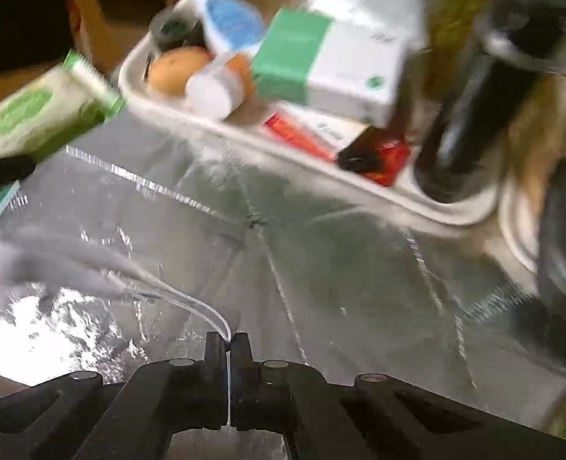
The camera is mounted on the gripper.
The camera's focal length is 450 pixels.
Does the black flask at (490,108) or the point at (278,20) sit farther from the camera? The point at (278,20).
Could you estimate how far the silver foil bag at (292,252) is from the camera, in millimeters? 418 mm.
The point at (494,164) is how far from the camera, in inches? 17.8 in.
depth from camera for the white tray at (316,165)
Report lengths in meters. 0.453 m.
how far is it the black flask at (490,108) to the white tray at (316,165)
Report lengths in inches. 7.3 in.
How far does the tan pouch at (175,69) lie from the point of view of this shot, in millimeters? 463 mm.
